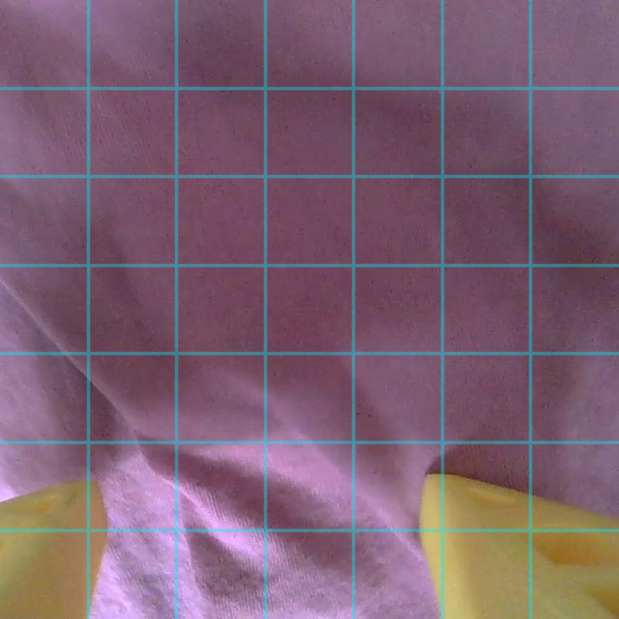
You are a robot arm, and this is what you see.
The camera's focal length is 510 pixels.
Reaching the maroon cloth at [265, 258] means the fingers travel 0.00 meters right, 0.04 meters up and 0.01 meters forward.
